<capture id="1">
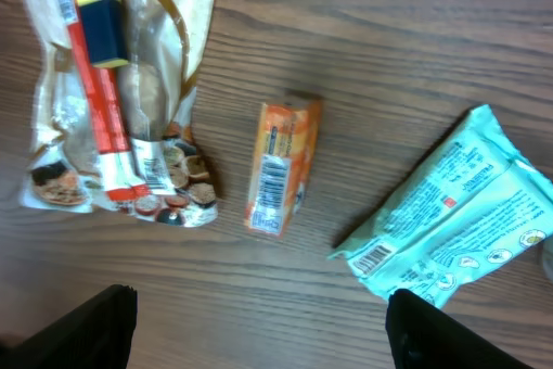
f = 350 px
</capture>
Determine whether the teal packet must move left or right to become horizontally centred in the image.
left
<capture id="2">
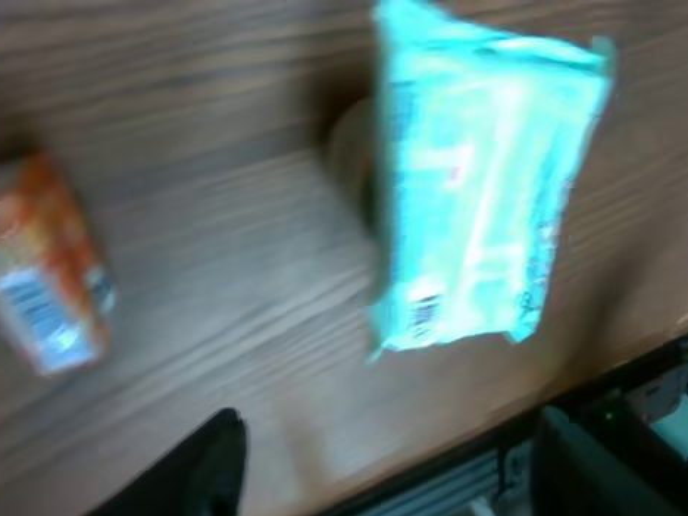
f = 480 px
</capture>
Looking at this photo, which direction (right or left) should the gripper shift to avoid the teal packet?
left
